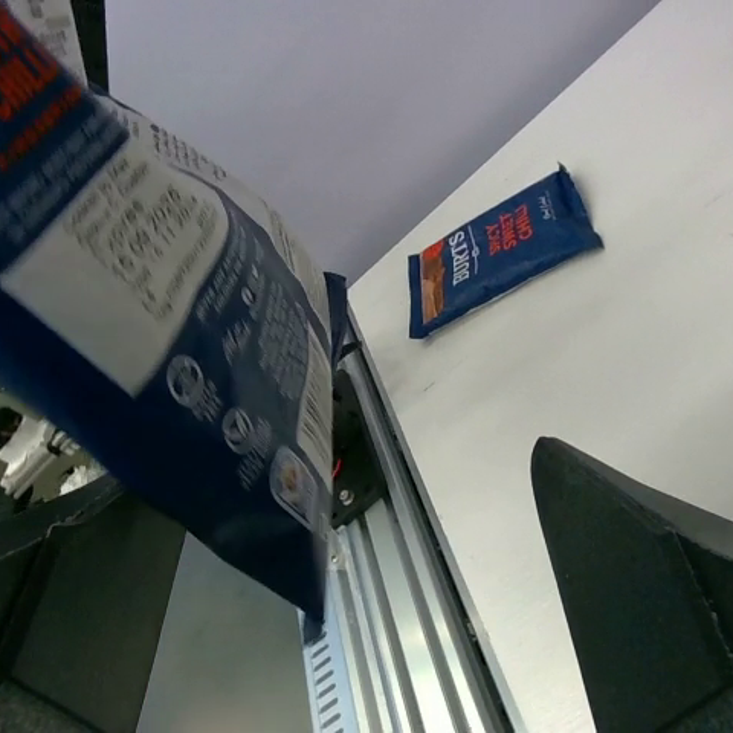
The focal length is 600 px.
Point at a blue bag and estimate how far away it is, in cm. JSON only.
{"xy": [539, 228], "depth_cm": 55.6}
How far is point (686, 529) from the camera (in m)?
0.086
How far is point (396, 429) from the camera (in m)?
0.563
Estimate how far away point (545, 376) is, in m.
0.474
